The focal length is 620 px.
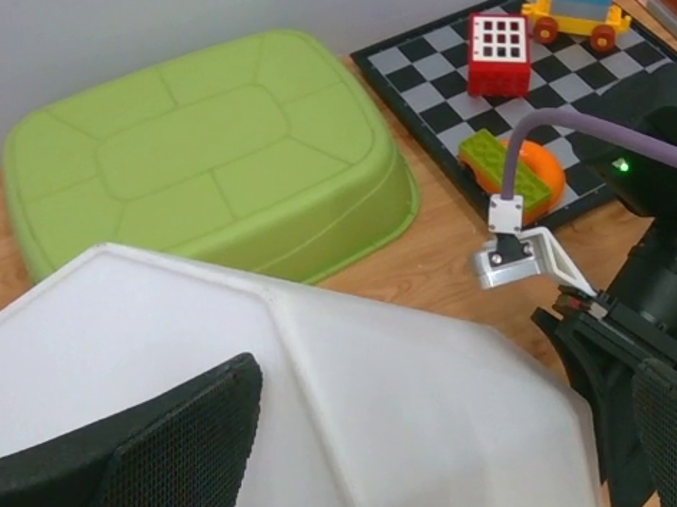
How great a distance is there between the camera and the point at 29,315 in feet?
0.673

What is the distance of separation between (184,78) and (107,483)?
0.584 meters

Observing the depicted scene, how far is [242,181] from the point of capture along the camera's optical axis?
54.4 centimetres

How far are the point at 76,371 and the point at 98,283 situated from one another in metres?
0.026

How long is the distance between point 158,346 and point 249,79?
1.585 feet

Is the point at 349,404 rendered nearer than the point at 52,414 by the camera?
Yes

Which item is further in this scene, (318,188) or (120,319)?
(318,188)

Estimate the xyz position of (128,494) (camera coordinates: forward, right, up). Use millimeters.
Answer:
(95, -30, -36)

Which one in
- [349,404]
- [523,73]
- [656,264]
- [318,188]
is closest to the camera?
[349,404]

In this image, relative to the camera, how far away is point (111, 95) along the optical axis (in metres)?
0.627

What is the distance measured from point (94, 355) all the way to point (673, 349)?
27.6 cm

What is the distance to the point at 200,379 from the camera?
0.130 m

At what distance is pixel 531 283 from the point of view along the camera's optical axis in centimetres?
53.6

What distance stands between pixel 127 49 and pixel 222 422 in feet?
1.996

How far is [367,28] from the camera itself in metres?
0.734

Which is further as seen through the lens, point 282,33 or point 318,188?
point 282,33

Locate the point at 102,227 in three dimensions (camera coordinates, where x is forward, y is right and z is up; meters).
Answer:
(0.533, -0.183, 0.019)

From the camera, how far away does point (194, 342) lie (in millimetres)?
167

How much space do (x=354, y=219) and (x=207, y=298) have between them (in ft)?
1.271

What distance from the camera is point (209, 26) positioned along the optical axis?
672mm

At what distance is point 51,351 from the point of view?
19.5cm

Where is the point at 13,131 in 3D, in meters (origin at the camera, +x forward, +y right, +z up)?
(0.614, -0.283, 0.107)

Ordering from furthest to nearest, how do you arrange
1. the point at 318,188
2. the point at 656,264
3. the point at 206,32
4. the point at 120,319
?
the point at 206,32 → the point at 318,188 → the point at 656,264 → the point at 120,319
